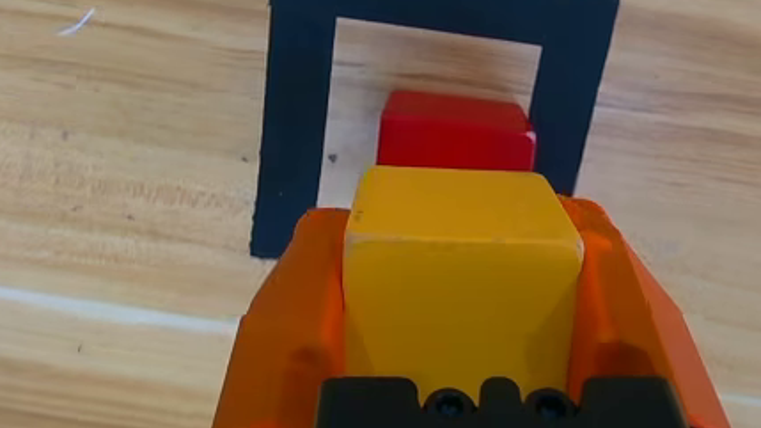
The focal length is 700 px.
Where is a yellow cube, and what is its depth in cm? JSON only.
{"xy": [462, 261], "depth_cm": 11.2}
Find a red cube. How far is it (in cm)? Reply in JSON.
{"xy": [430, 128], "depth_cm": 17.8}
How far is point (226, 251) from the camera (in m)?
0.23
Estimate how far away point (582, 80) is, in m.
0.21
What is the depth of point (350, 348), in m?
0.12
